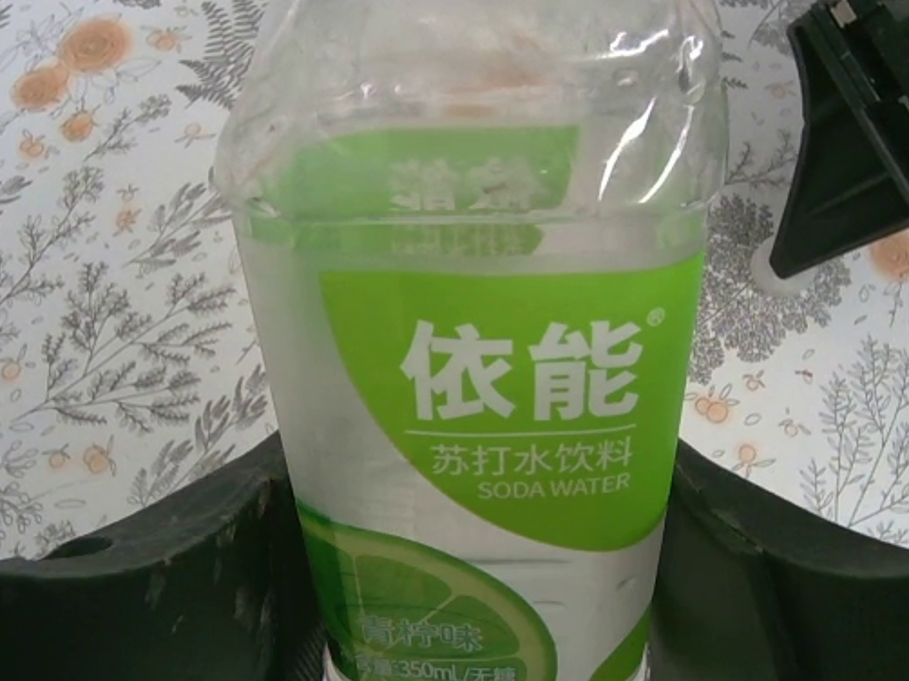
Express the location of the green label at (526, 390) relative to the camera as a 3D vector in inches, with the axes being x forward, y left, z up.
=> [3.0, -0.2, -0.3]
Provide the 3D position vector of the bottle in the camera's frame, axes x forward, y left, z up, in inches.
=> [2.6, 0.0, 0.6]
